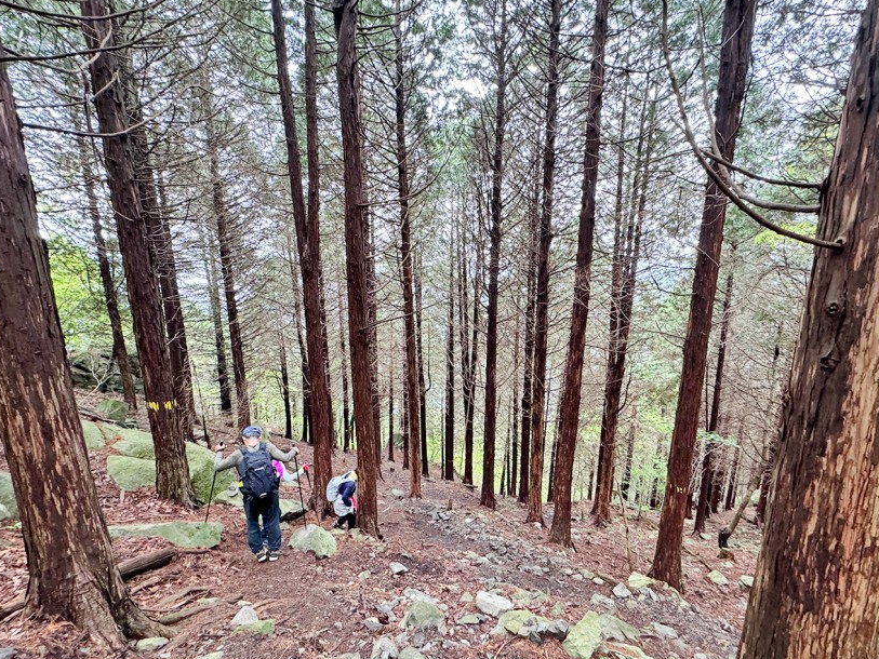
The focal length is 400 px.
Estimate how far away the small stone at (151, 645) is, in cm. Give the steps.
Edge pixels: (134, 647), (168, 641)
Physical size ≈ 26.5 cm
Size in pixels = √((168 - 134)² + (647 - 641)²) = 35 px
Distance from the camera = focal length × physical size / size in pixels = 400 × 26.5 / 35 = 302.9 cm
